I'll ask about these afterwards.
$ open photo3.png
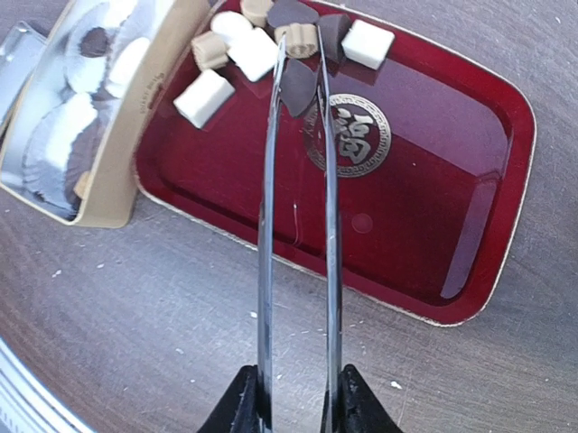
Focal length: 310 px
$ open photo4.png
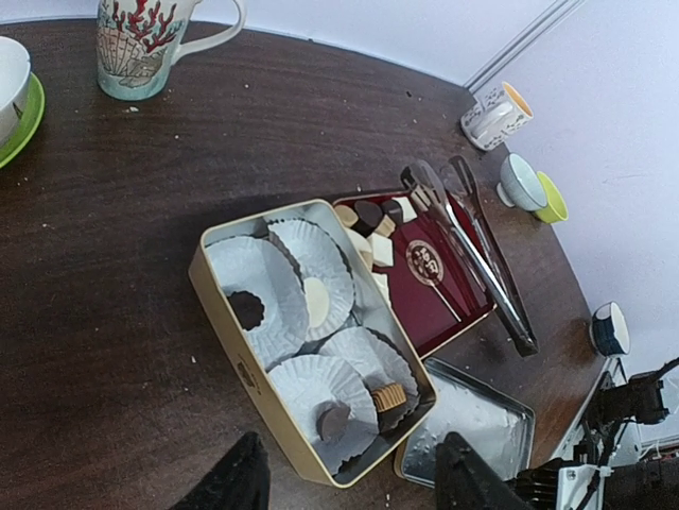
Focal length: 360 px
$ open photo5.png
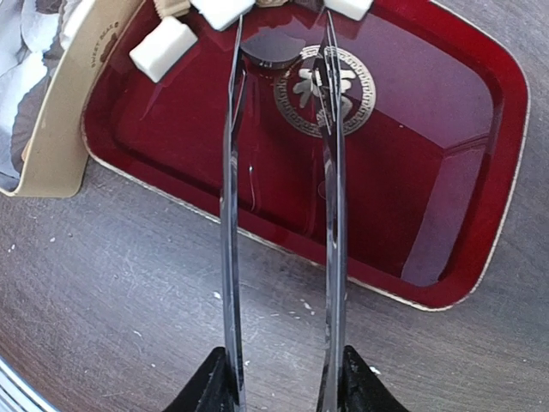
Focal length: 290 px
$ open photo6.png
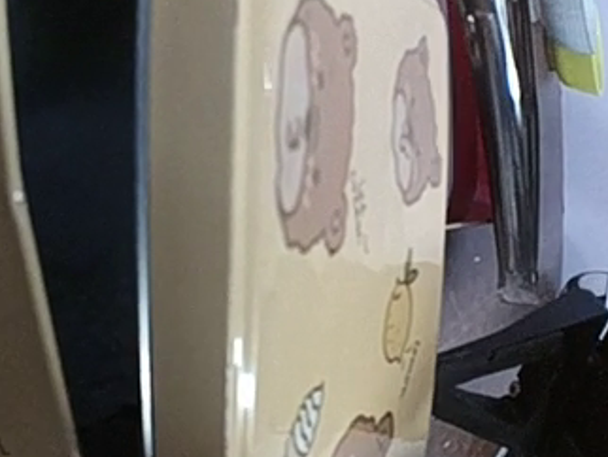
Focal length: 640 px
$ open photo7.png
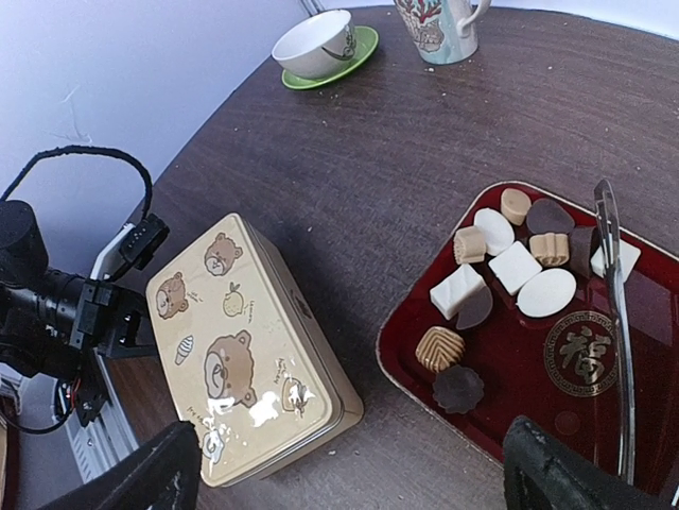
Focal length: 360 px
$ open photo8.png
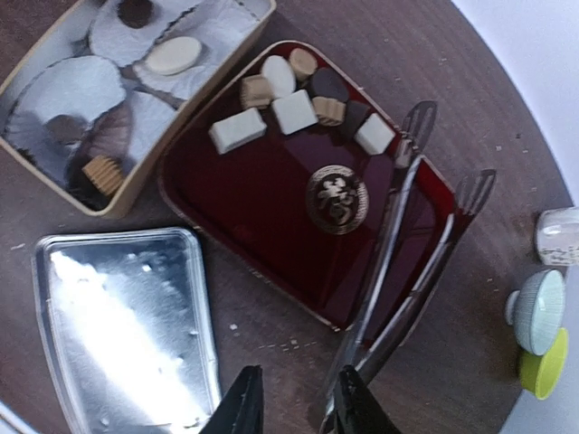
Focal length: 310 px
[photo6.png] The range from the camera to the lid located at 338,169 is 10.4 centimetres.
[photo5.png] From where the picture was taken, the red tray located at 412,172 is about 14.7 centimetres away.
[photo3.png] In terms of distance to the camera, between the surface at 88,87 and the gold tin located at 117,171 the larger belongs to the surface at 88,87.
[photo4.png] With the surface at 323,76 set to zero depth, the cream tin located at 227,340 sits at -22.6 centimetres.
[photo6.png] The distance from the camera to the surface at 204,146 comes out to 7.4 centimetres.
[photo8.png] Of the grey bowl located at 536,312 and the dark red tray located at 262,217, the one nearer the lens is the dark red tray.
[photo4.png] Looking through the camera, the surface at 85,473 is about 15.3 centimetres away.
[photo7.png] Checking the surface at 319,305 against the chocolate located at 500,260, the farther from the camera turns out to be the surface at 319,305.
